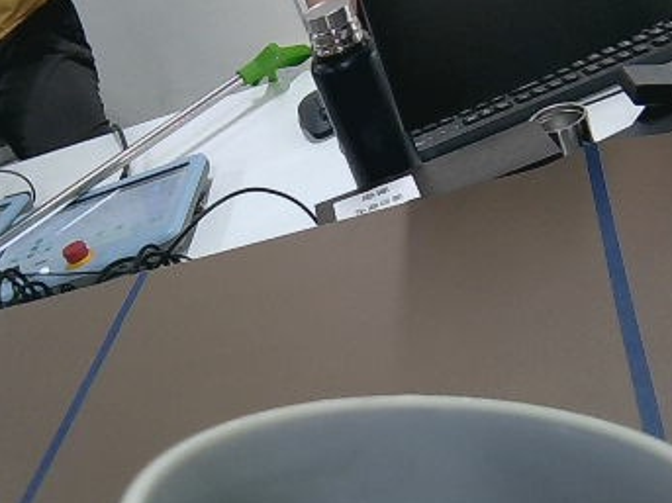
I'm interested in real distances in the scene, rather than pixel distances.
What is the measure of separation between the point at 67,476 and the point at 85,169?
902 mm

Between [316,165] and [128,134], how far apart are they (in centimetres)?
49.0

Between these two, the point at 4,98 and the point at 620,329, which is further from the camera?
the point at 4,98

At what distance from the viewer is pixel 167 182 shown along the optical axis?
1176mm

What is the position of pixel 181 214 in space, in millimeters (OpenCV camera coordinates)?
(-183, -44, 1075)

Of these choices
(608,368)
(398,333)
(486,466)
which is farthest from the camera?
(398,333)

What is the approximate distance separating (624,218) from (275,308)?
0.855 feet

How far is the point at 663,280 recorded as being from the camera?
0.547 meters

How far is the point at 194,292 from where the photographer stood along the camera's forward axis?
752mm

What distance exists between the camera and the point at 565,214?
644mm

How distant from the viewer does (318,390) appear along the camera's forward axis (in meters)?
0.583

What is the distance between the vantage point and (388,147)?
89.0 cm

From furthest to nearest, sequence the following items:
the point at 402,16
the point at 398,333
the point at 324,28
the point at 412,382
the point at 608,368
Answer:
the point at 324,28 → the point at 402,16 → the point at 398,333 → the point at 412,382 → the point at 608,368

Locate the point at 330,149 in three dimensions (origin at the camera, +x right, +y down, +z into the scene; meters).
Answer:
(-0.007, -0.129, 1.150)

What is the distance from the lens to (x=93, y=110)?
1794 millimetres

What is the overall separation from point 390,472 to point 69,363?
0.618m

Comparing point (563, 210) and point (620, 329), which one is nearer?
point (620, 329)

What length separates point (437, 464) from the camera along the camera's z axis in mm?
155

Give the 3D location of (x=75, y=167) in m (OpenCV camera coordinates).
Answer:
(-0.415, -0.134, 1.452)

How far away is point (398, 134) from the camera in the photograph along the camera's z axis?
2.908 feet

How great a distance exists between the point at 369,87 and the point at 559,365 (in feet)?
1.363

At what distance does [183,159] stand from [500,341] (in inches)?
29.56

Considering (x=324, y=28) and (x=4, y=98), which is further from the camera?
(x=4, y=98)
